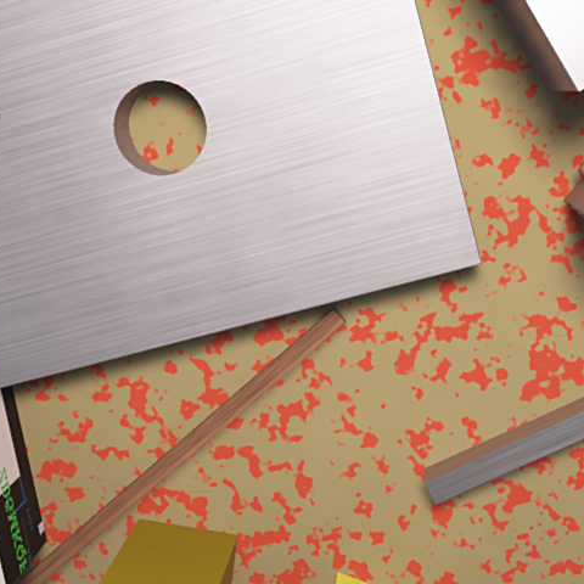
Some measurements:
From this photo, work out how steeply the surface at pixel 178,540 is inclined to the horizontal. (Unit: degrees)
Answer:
90
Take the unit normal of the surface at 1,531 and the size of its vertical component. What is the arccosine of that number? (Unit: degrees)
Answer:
90
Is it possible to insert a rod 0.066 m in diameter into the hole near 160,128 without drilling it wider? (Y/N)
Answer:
N
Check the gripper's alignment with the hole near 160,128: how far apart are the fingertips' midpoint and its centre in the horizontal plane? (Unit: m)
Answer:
0.101
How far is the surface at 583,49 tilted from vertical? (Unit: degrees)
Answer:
90
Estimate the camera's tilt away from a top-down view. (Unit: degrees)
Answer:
13
